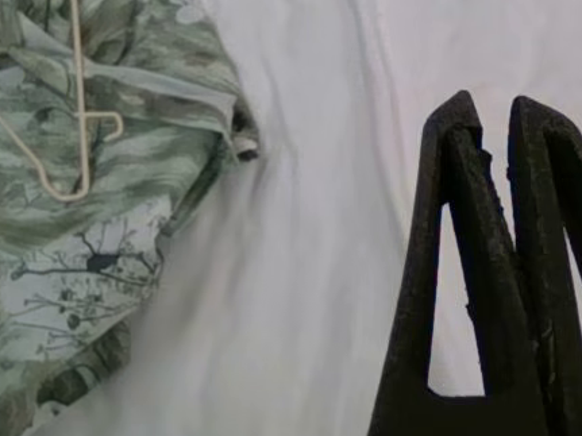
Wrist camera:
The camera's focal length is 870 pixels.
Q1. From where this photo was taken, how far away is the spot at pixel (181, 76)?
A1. 64.4 centimeters

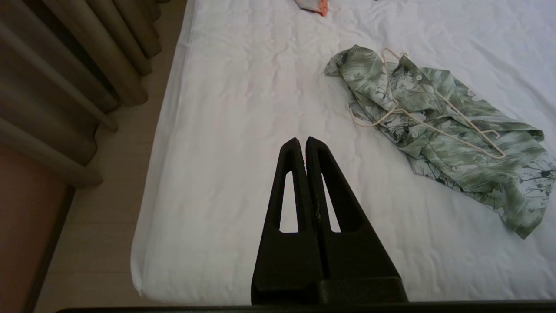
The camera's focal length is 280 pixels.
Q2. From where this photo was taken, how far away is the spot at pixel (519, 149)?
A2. 54.8 centimeters

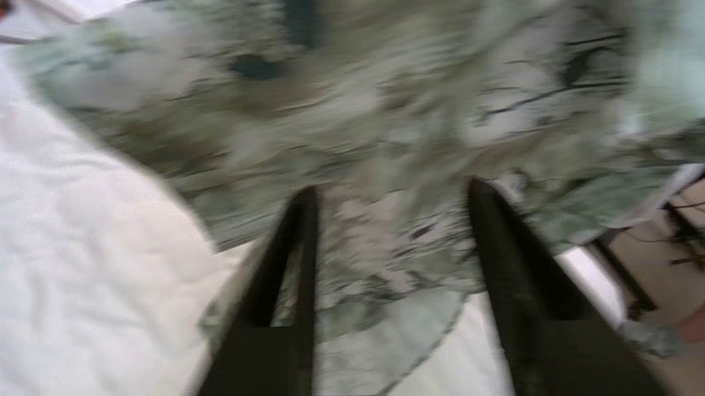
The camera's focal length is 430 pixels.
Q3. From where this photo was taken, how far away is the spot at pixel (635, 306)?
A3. 150.1 centimeters

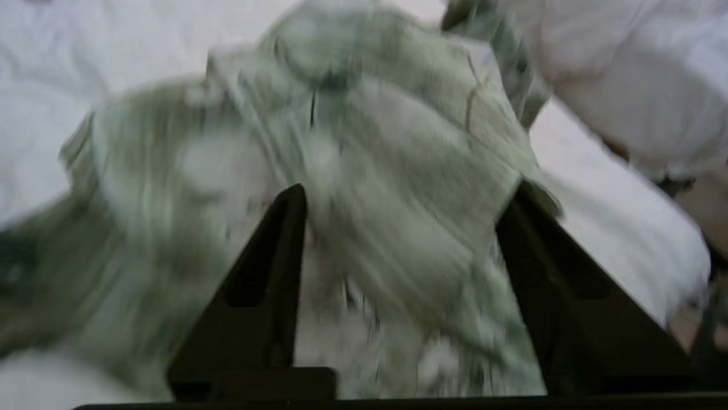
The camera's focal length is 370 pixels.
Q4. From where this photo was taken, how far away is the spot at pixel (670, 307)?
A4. 45.4 centimeters

